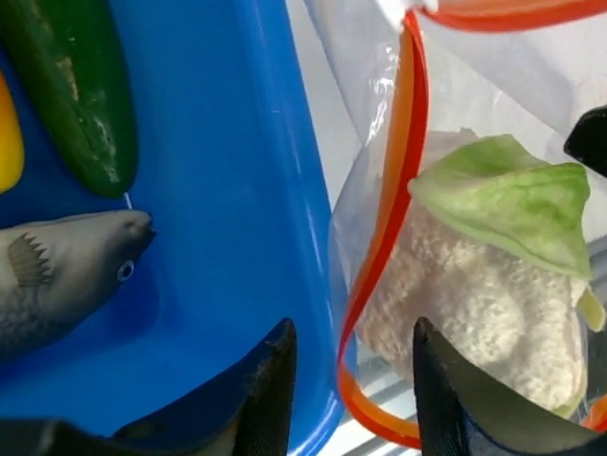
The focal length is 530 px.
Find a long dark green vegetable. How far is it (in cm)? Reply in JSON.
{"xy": [58, 61], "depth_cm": 21.3}
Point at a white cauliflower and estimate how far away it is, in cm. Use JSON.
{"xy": [477, 305], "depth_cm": 16.0}
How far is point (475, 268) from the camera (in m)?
0.160
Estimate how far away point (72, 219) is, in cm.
22.2
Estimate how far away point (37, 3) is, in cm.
20.7
